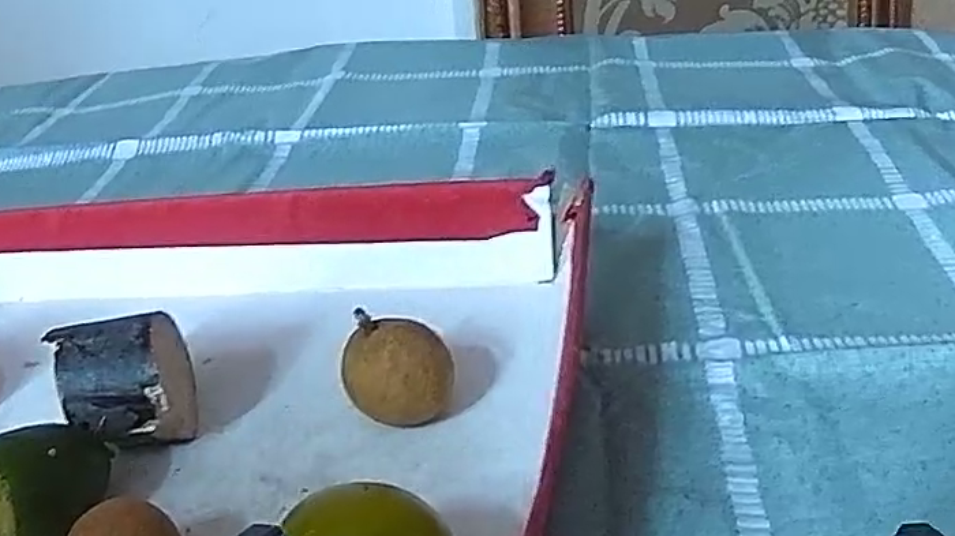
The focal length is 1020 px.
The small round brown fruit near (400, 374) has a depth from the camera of 25.2 cm.
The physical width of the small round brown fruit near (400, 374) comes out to 2.9 cm.
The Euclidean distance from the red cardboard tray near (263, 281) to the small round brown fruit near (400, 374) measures 9.9 cm.
